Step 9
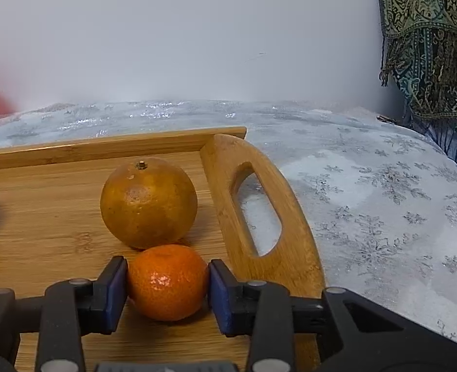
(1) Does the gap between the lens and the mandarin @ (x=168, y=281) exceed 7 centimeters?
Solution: Yep
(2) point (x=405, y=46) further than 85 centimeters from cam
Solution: Nope
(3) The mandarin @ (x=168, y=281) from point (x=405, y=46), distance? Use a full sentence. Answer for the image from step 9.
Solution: The distance separating the mandarin @ (x=168, y=281) and point (x=405, y=46) is roughly 53.2 centimeters.
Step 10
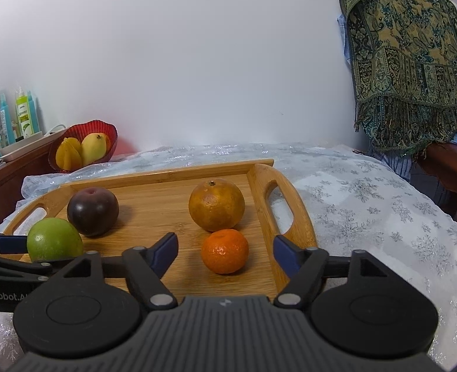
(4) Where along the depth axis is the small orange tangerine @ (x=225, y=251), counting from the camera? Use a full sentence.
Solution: The depth of the small orange tangerine @ (x=225, y=251) is 15.0 centimeters.
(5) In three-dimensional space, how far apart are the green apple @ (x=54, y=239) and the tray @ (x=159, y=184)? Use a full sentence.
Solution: Taking depth into account, the green apple @ (x=54, y=239) and the tray @ (x=159, y=184) are 19.1 centimeters apart.
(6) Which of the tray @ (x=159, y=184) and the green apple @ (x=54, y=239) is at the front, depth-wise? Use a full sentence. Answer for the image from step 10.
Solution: Comparing how far the tray @ (x=159, y=184) and the green apple @ (x=54, y=239) are from the camera, the nearer is the green apple.
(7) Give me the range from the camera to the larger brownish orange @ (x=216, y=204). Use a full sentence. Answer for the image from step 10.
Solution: The distance from the camera to the larger brownish orange @ (x=216, y=204) is 18.6 centimeters.
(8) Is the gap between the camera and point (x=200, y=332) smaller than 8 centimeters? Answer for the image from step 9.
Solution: Nope
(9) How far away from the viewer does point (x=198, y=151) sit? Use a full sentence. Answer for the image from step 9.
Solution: Looking through the camera, point (x=198, y=151) is about 31.2 centimeters away.
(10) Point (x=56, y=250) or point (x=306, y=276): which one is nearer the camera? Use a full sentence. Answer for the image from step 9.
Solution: In the comparison between point (x=56, y=250) and point (x=306, y=276), the closer to the camera is point (x=306, y=276).
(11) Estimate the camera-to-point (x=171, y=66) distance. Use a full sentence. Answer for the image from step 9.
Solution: Looking through the camera, point (x=171, y=66) is about 58.5 centimeters away.
